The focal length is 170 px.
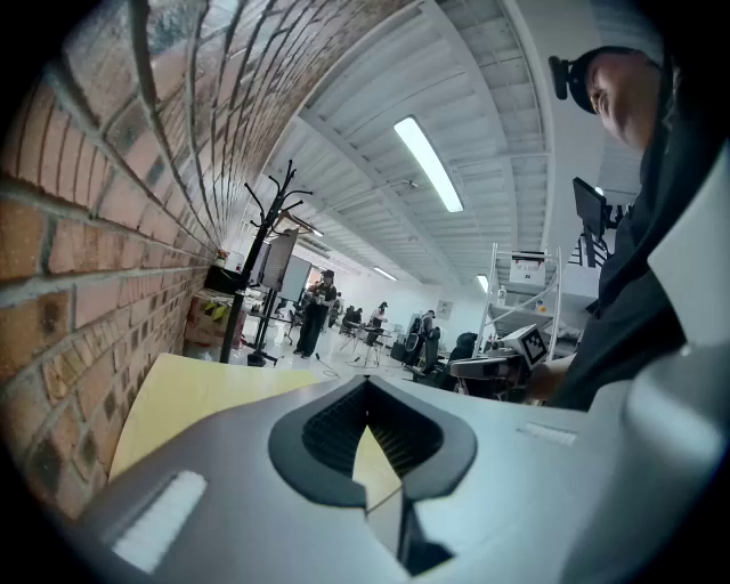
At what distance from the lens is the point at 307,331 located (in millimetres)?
2740

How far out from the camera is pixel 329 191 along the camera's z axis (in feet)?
9.28

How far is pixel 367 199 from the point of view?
108.89 inches

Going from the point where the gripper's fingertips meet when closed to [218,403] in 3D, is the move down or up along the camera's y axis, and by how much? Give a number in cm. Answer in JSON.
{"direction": "down", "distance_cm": 22.7}

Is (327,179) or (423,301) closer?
(327,179)

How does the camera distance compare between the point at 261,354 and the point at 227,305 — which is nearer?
the point at 227,305

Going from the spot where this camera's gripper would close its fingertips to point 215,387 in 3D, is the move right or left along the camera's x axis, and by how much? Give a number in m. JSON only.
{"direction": "left", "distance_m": 0.434}

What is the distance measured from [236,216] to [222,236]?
29.65 inches

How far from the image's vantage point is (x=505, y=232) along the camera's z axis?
7.328 feet

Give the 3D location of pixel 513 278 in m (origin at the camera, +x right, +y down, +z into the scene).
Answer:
(1.304, -0.127, 1.216)

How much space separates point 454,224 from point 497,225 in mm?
709

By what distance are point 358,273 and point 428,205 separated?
3261 millimetres

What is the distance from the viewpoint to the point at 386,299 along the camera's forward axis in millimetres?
5120

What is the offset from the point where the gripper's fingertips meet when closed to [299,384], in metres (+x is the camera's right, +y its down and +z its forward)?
(-0.253, 0.296, 0.479)

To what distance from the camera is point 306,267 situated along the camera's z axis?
344.0 cm

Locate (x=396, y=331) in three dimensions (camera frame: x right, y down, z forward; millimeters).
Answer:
(928, 1083, 4781)

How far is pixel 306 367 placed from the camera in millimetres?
2397

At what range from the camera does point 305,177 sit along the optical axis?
100.64 inches

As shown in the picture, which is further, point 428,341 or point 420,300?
point 420,300

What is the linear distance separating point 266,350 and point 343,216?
3043 millimetres

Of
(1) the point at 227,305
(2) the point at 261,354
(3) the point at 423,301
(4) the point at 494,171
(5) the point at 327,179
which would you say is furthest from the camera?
(3) the point at 423,301

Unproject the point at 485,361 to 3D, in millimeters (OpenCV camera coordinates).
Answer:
(215, 120, 256)

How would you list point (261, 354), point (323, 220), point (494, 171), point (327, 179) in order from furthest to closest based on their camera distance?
point (323, 220) → point (327, 179) → point (261, 354) → point (494, 171)

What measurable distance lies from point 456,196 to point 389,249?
3.06 metres

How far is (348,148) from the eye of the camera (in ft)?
5.62

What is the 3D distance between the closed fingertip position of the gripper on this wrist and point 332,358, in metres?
3.38

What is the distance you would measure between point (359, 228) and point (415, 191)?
6.155 feet
